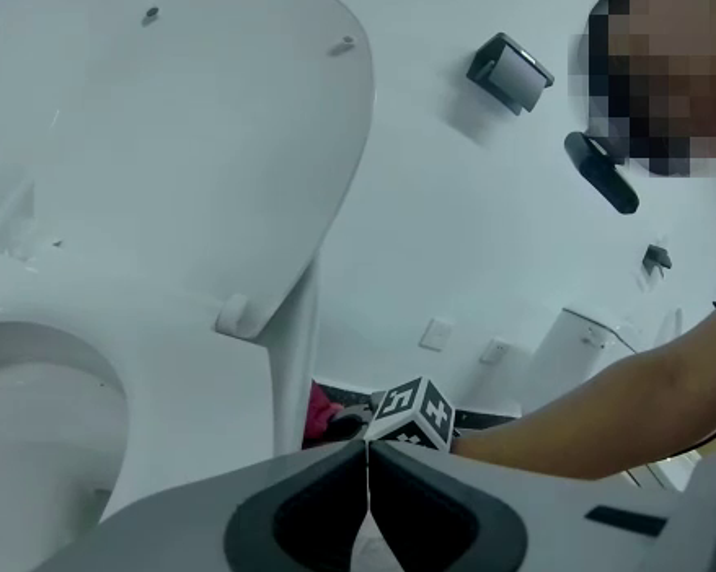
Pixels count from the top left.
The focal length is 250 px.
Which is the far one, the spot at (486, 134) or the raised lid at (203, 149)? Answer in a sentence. The spot at (486, 134) lies farther out.
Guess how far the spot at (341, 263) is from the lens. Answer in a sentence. The camera is 60.3 centimeters from the spot at (341, 263).
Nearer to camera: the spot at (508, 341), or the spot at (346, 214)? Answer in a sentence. It looks like the spot at (346, 214) is nearer.
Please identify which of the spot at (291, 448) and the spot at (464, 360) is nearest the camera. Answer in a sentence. The spot at (291, 448) is in front.
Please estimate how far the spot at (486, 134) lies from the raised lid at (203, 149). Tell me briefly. roughly 62.7 centimeters
